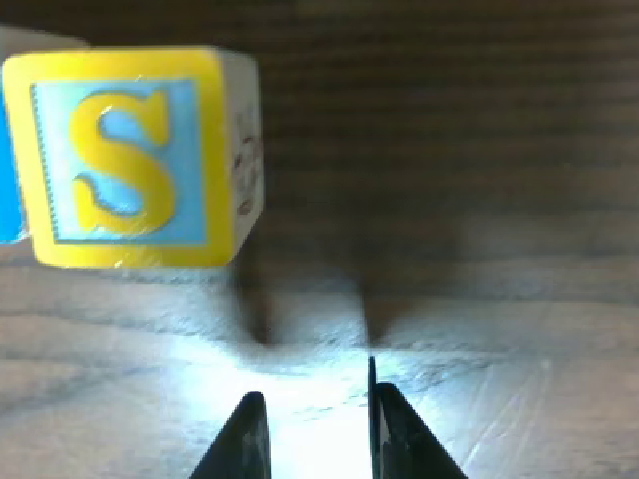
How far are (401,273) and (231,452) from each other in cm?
5.0

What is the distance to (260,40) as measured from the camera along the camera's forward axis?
0.094 metres

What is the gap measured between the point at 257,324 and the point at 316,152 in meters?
0.038

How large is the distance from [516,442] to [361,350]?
0.042m

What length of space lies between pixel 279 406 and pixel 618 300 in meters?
0.074

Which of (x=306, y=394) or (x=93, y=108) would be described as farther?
(x=306, y=394)

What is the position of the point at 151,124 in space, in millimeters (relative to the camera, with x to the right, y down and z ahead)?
(-22, -15, 68)

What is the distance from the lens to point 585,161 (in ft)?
0.320

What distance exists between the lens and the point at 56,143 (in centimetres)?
7.0

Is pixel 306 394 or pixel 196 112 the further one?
pixel 306 394

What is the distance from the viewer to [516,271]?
0.342 feet

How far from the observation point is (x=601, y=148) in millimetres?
97

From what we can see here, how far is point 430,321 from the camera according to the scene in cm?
10.8

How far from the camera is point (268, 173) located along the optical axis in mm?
101

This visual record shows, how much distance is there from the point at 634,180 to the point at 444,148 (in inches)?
1.43

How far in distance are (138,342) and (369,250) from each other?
54 millimetres

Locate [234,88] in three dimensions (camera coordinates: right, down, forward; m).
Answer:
(-0.012, -0.021, 0.073)

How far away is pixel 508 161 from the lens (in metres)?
0.098

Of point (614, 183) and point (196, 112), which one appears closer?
point (196, 112)

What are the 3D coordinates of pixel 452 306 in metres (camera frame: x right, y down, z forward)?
(0.027, 0.014, 0.107)

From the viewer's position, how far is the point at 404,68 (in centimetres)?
9.4
